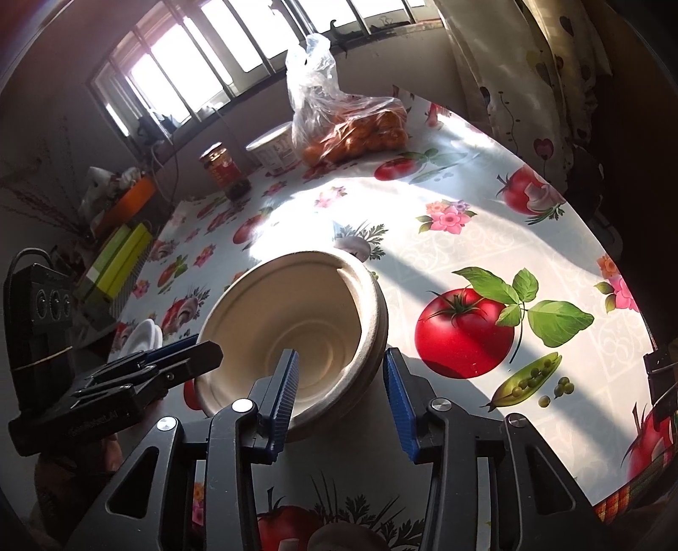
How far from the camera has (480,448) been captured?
6.1 cm

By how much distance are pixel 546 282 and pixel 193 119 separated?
0.931 metres

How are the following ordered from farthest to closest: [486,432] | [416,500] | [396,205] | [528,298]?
1. [396,205]
2. [528,298]
3. [416,500]
4. [486,432]

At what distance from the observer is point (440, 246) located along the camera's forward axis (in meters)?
0.210

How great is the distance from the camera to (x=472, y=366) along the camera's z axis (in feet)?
0.462

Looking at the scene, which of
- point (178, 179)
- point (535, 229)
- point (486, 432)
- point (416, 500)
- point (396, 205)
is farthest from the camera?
point (178, 179)

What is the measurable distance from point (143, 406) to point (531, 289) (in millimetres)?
251

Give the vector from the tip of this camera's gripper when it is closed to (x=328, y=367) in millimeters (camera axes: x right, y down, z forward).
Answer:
(-8, 16, 37)

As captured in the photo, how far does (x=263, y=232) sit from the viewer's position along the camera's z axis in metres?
0.369

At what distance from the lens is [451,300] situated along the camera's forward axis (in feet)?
0.576

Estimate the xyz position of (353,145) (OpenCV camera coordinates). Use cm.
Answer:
(2.5, -23.6, 38.6)

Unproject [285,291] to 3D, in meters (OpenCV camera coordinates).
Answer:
(-0.040, 0.003, 0.193)

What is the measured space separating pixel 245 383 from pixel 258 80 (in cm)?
79.5

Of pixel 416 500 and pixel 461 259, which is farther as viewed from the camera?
pixel 461 259

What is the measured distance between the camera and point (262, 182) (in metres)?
0.538

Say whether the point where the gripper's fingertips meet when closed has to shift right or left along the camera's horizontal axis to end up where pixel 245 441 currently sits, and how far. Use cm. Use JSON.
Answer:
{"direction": "left", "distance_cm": 2.9}

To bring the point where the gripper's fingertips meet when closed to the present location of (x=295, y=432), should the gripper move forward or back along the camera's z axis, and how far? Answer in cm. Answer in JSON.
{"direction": "back", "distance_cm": 2.5}

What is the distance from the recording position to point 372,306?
0.422ft

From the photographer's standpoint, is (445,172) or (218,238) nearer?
(445,172)

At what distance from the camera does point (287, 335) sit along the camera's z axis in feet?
0.639

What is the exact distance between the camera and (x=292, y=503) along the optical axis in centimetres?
12.7

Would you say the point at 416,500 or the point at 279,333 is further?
the point at 279,333

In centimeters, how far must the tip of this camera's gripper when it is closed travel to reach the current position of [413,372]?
5.7

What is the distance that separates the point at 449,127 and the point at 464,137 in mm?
48

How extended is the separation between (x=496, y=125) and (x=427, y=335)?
0.465 meters

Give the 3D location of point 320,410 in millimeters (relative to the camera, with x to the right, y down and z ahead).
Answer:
(-8, 54, 106)

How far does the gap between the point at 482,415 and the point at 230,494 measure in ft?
0.442
